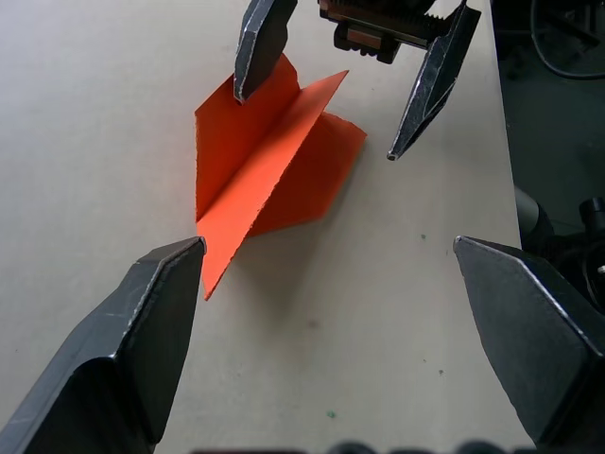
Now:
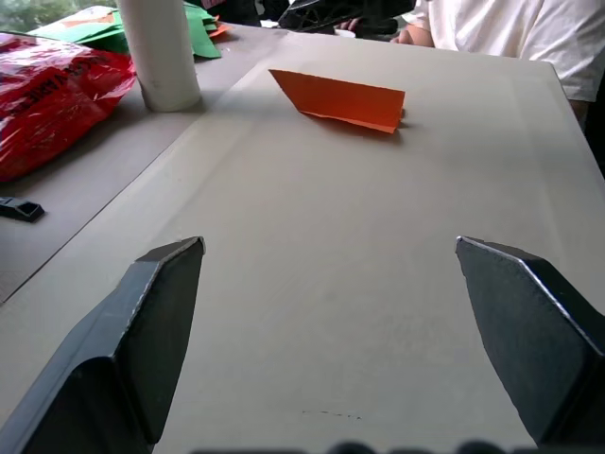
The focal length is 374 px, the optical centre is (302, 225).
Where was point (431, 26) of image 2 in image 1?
out of view
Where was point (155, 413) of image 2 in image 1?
on the gripper
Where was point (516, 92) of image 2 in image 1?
out of view
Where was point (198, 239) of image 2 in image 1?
on the gripper
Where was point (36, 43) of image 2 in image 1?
out of view
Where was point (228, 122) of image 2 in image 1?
out of view
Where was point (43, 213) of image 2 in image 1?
out of view
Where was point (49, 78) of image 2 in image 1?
out of view
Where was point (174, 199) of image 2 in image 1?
out of view
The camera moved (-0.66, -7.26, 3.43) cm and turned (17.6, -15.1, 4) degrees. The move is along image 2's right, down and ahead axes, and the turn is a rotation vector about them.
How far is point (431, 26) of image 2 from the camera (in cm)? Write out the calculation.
Match in image 1: out of view, so can't triangulate
Estimated depth ≈ 85.6 cm
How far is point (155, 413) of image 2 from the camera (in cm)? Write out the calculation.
Match in image 1: it moves with the camera, so can't triangulate
Estimated depth ≈ 6.8 cm
